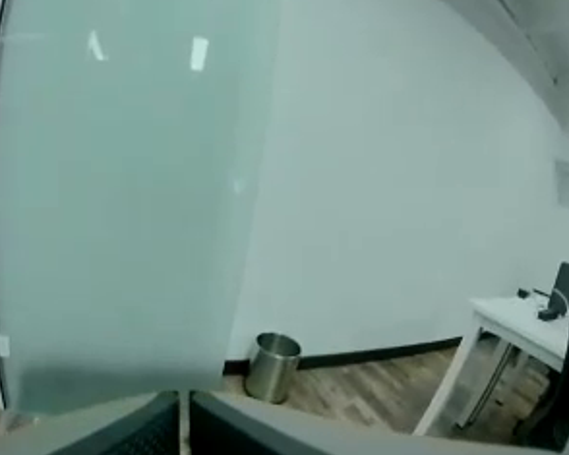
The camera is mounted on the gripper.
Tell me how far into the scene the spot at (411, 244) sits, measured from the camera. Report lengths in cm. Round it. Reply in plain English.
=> Somewhere near 185 cm.
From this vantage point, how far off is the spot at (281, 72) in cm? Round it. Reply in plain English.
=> It's roughly 124 cm from the lens.
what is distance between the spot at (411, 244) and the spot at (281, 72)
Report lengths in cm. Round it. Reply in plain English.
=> ~125 cm
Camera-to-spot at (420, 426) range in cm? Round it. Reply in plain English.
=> It's about 120 cm away.
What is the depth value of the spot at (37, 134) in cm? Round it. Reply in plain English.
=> It's about 64 cm away.
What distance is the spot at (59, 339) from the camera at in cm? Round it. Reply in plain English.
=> Approximately 75 cm.
